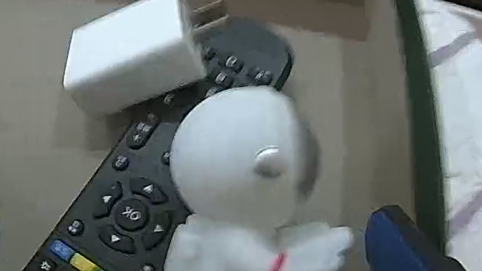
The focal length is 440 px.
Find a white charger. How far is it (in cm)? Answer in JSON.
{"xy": [137, 50], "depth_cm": 15.9}
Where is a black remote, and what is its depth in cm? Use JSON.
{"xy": [144, 196], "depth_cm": 14.7}
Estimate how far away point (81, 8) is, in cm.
22.5
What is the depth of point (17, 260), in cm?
14.9
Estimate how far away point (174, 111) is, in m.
0.166
